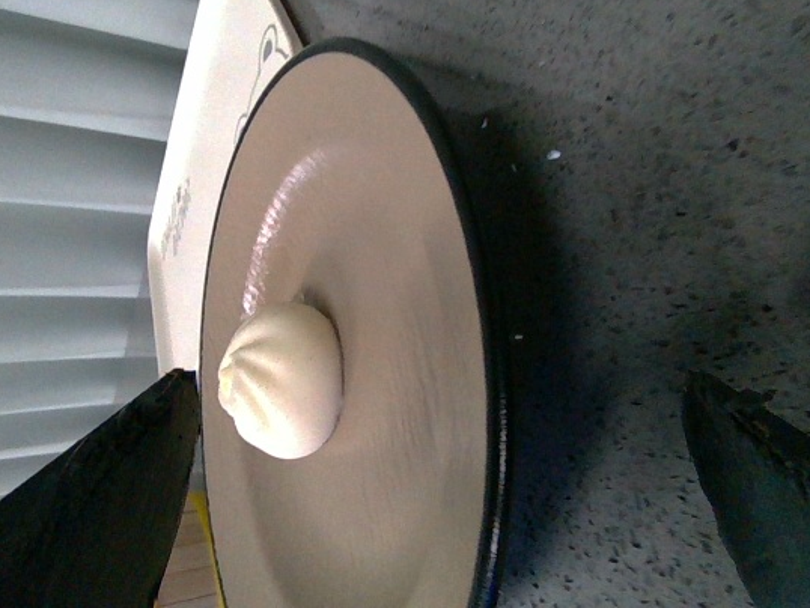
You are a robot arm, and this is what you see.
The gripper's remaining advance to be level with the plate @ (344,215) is 125 millimeters.
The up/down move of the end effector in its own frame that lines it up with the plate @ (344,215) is 30 millimeters down.
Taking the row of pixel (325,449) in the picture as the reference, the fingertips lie above it.
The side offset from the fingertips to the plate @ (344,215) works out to 21 millimeters left.
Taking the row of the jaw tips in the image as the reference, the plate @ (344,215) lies above it.
